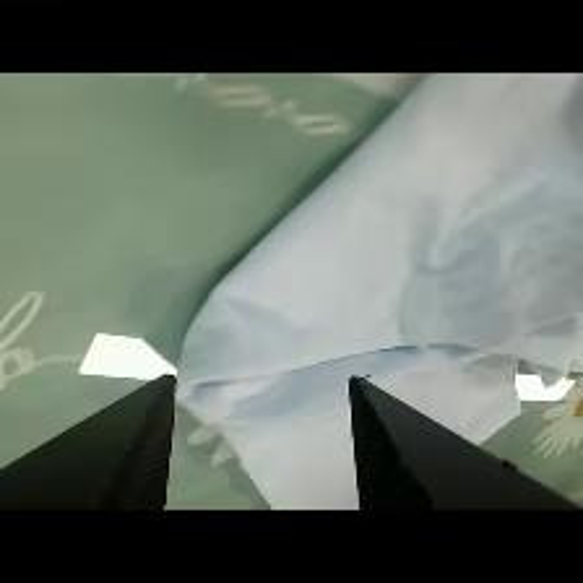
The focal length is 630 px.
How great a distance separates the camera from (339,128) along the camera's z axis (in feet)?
0.788

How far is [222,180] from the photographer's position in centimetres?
22.5

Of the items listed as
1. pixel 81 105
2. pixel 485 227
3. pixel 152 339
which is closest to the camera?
pixel 81 105

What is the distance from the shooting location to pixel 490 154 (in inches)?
11.44

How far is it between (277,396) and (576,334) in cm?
24.0

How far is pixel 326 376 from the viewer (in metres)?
0.305

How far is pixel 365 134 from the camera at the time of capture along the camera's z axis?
0.248 metres

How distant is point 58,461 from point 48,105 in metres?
0.140

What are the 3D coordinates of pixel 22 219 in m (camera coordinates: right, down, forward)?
(-0.078, -0.026, 0.195)

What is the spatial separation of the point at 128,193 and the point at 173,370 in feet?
0.268

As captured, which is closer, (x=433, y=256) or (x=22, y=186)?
(x=22, y=186)

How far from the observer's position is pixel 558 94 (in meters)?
0.292

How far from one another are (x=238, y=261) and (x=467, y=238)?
13.1cm

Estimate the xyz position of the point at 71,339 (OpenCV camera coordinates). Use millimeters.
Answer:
(-72, 14, 226)

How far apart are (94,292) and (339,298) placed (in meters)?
0.114

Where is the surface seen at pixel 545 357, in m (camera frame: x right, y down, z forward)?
(0.182, 0.038, 0.416)

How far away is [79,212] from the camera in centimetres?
20.4

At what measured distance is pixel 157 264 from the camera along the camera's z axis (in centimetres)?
22.8

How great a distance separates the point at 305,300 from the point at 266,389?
0.047m

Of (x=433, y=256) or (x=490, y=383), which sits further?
(x=490, y=383)

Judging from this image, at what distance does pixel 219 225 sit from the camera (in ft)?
0.768

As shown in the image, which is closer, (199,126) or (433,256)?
(199,126)

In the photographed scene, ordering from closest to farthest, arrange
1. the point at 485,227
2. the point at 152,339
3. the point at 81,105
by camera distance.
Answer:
the point at 81,105
the point at 152,339
the point at 485,227
